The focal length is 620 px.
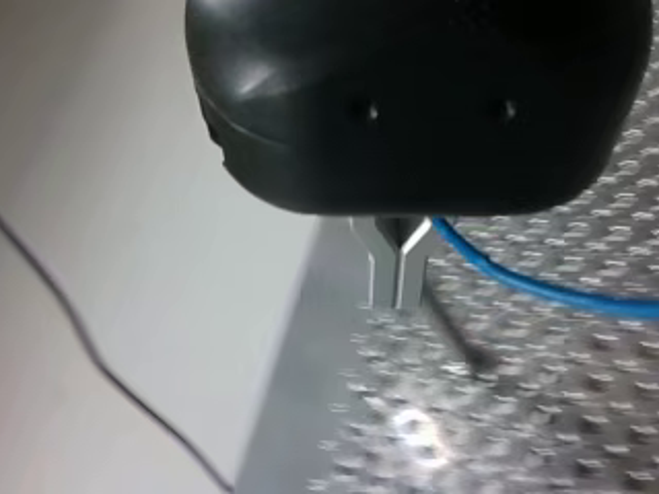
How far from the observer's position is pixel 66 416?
407mm

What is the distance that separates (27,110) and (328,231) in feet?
1.188

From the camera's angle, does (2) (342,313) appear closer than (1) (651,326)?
No

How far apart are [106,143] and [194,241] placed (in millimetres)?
152

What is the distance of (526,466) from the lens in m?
0.284

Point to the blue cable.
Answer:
[573, 301]

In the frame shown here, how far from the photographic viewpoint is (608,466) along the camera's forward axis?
0.271 metres

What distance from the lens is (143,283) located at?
1.425ft

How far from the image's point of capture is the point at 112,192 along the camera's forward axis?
0.492 metres

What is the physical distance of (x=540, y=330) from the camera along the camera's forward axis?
0.310m

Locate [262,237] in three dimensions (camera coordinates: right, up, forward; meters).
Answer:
(-0.044, 0.006, 0.411)

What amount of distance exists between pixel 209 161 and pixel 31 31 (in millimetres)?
327

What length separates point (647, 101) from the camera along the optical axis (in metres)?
0.347

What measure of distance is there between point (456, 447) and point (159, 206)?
10.92 inches

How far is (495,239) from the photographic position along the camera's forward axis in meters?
0.343

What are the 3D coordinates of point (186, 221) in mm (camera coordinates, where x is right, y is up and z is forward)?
(-101, 18, 445)

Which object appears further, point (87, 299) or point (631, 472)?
point (87, 299)

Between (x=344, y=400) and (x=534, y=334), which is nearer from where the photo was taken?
(x=534, y=334)
